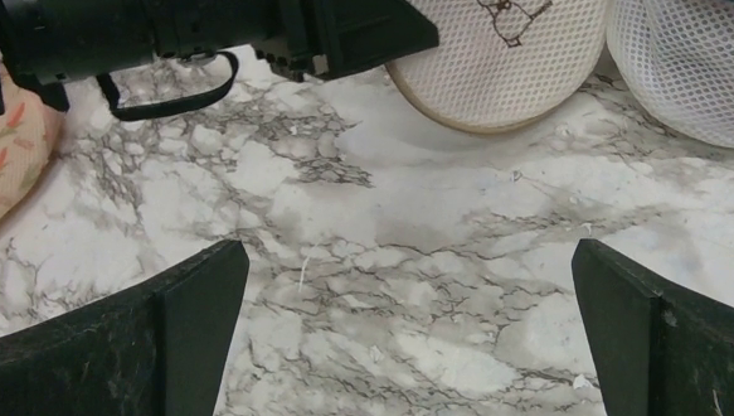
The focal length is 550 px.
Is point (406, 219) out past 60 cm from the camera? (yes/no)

no

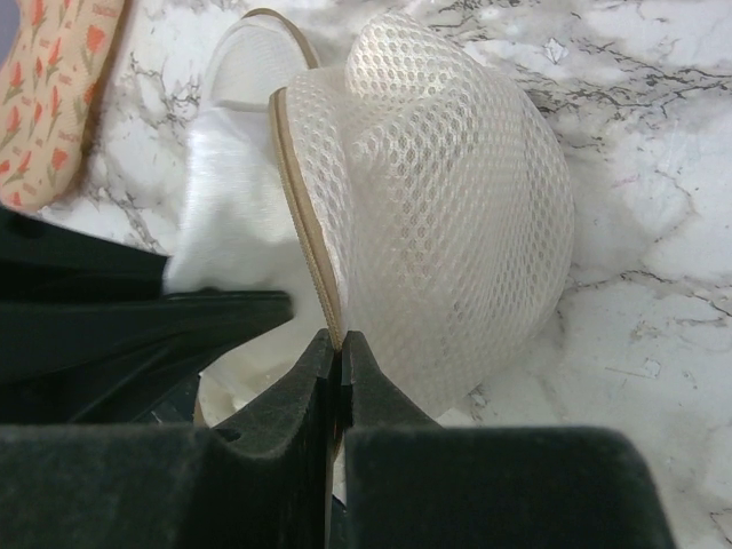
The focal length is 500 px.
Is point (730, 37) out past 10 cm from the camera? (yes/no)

yes

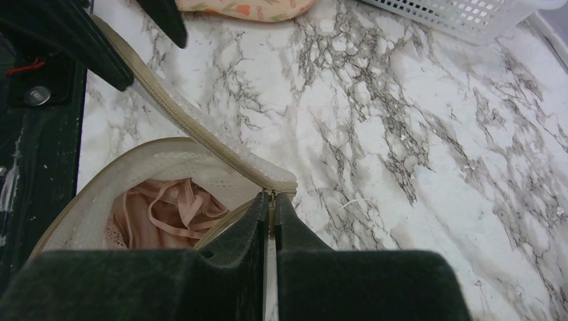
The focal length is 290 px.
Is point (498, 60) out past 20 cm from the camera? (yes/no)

yes

